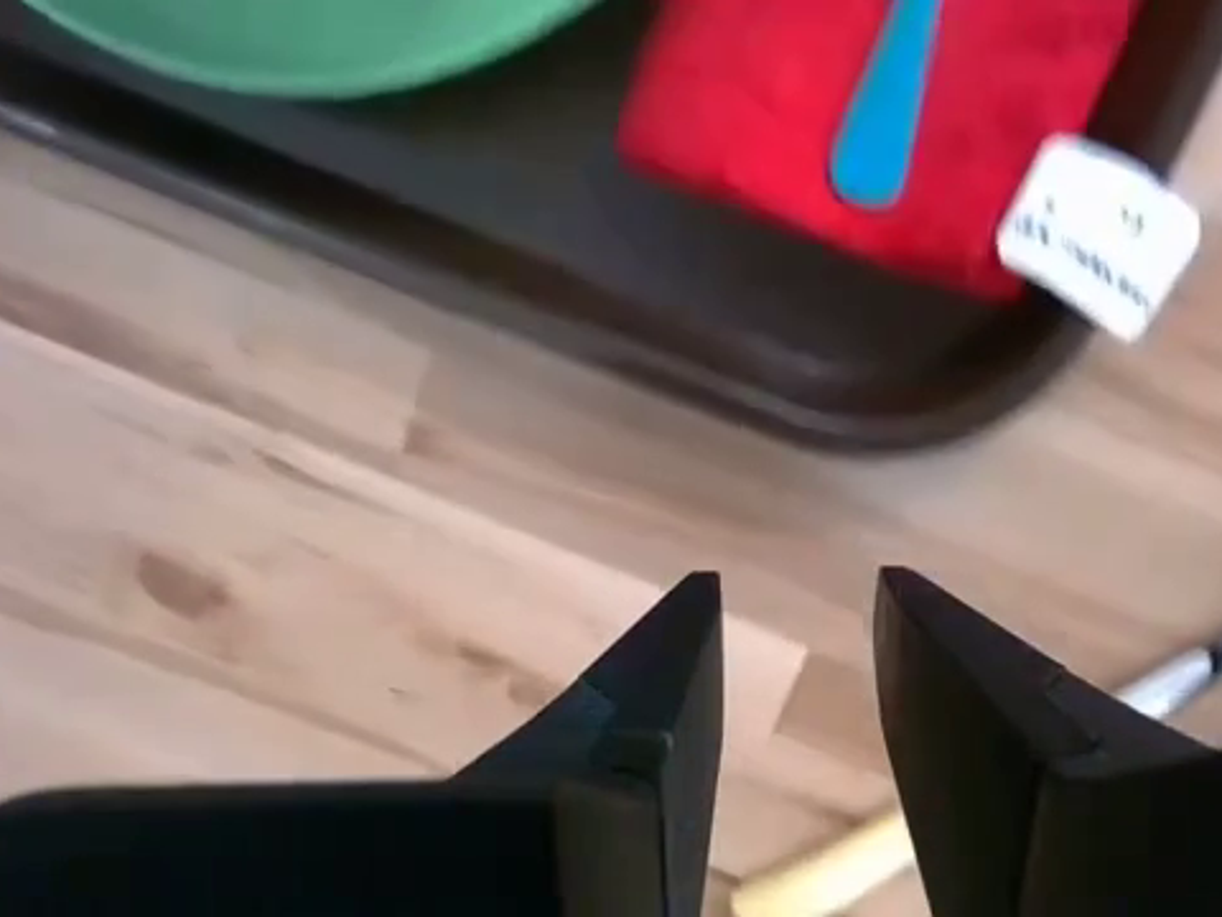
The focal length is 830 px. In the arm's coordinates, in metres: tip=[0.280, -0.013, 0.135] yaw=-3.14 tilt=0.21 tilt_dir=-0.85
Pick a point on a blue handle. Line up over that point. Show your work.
Blue handle: pixel (871, 154)
Spot straight below the gripper: (814, 438)
Error right in the image ≈ 0.013 m
Error up in the image ≈ 0.076 m
Image right, in the arm's axes = (cos(yaw), sin(yaw)) = (cos(-3.14), sin(-3.14)) = (-1.000, -0.002)
Image up, in the arm's axes = (-sin(yaw), cos(yaw)) = (0.002, -1.000)
Move = error right × image right + error up × image up = 0.013 × (-1.000, -0.002) + 0.076 × (0.002, -1.000) = (-0.013, -0.076) m
Target = tip + move = (0.280, -0.013) + (-0.013, -0.076) = (0.267, -0.089) m
Length of the move = √((-0.013)² + (-0.076)²) = 0.077 m
Lined up before moving (within 0.02 m)? 0.077 ≥ 0.02, so no
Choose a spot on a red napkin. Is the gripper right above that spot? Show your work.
Red napkin: pixel (754, 62)
Spot straight below the gripper: (814, 438)
Error right in the image ≈ -0.018 m
Error up in the image ≈ 0.099 m
Image right, in the arm's axes = (cos(yaw), sin(yaw)) = (cos(-3.14), sin(-3.14)) = (-1.000, -0.002)
Image up, in the arm's axes = (-sin(yaw), cos(yaw)) = (0.002, -1.000)
Move = error right × image right + error up × image up = -0.018 × (-1.000, -0.002) + 0.099 × (0.002, -1.000) = (0.018, -0.099) m
Target = tip + move = (0.280, -0.013) + (0.018, -0.099) = (0.298, -0.112) m
Length of the move = √(0.018² + (-0.099)²) = 0.101 m
Lined up (within 0.02 m)? 0.101 ≥ 0.02, so no
